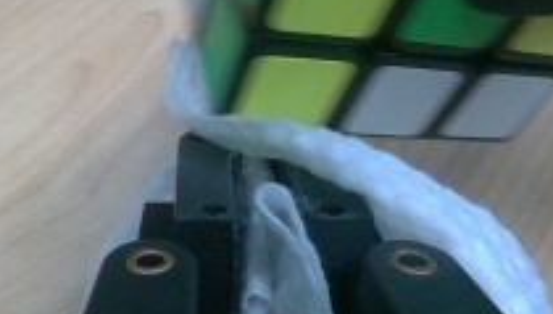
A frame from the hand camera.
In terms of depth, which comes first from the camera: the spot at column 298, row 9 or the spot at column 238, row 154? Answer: the spot at column 298, row 9
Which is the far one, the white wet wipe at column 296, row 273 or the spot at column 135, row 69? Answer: the spot at column 135, row 69
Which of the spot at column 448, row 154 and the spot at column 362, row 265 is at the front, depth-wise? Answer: the spot at column 362, row 265
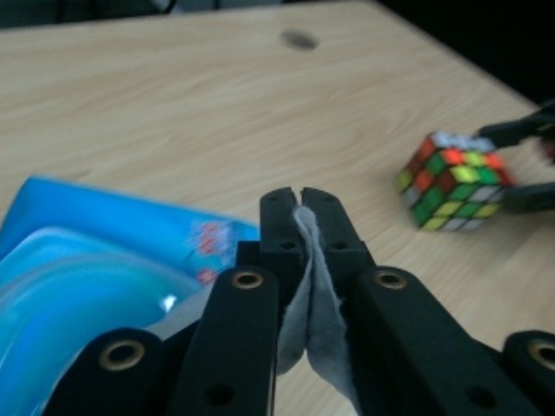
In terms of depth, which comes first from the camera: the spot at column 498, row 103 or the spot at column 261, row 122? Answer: the spot at column 261, row 122
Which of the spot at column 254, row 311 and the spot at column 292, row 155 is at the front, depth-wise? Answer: the spot at column 254, row 311
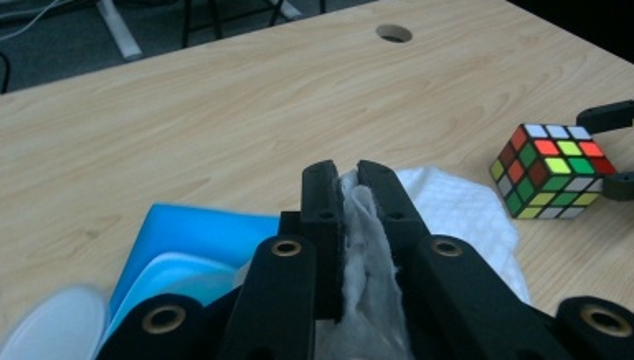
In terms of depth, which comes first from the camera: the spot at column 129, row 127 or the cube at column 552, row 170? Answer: the cube at column 552, row 170
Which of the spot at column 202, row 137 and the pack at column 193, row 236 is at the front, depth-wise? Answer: the pack at column 193, row 236
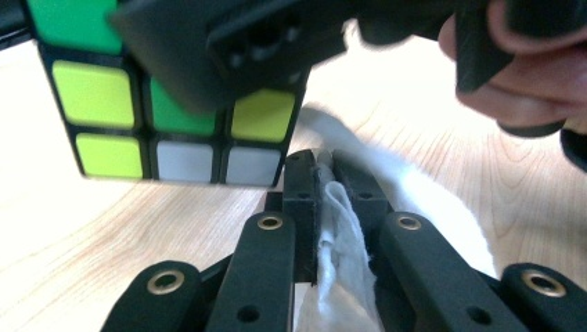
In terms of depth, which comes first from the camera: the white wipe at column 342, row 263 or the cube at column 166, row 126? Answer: the cube
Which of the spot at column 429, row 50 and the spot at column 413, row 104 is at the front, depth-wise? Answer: the spot at column 413, row 104
